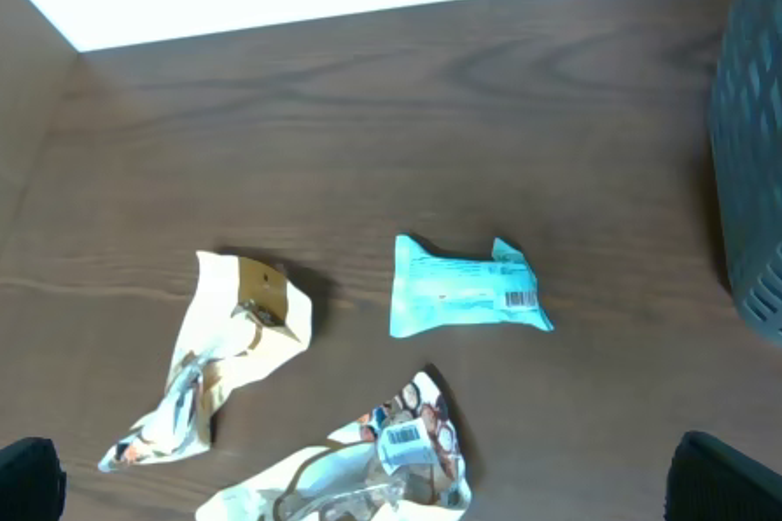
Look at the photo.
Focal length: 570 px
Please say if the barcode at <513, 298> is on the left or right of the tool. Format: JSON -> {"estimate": "right"}
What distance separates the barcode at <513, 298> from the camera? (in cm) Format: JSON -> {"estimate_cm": 42.8}
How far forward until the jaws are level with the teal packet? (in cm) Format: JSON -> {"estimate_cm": 32.0}
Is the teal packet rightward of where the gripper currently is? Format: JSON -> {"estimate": true}
